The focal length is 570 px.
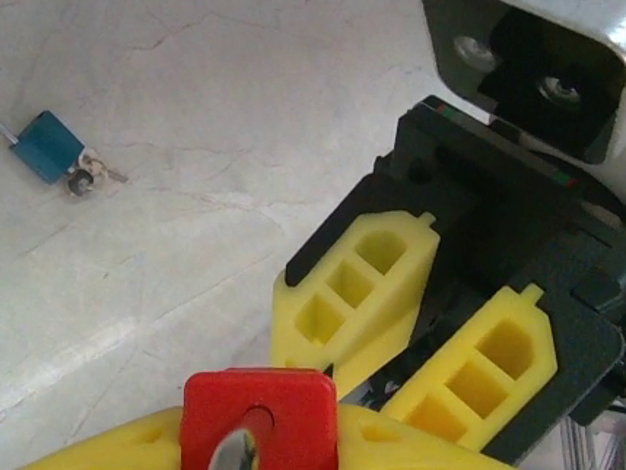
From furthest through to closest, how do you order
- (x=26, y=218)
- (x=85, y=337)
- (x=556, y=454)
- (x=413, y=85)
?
1. (x=556, y=454)
2. (x=413, y=85)
3. (x=85, y=337)
4. (x=26, y=218)

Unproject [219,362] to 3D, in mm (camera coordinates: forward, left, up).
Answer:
(344, 57, -77)

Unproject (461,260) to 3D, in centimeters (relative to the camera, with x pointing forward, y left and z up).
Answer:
(16.5, -4.1, -0.7)

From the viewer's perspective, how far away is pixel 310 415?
7.5 centimetres

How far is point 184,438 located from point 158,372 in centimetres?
24.9

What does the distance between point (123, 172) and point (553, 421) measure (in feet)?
0.768

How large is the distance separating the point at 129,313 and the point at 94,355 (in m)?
0.028

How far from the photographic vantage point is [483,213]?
0.155m

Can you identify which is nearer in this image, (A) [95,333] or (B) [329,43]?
(A) [95,333]

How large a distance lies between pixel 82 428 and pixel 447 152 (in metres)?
0.224

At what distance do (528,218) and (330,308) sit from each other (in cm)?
5.3

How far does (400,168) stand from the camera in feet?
0.531

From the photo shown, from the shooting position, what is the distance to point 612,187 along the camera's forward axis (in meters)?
0.154

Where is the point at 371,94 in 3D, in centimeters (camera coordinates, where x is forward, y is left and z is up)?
(46.9, -4.7, 11.4)

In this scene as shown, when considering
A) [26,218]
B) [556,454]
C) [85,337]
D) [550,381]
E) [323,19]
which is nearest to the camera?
[550,381]

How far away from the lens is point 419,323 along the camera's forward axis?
16.9 centimetres

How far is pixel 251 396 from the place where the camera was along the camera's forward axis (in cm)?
7.6

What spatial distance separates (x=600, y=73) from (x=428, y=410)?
7.3cm

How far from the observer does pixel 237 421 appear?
7.5 centimetres

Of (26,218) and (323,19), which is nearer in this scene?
(26,218)

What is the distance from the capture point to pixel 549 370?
0.404ft

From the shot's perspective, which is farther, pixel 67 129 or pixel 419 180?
pixel 67 129

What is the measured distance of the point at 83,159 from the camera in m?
0.268
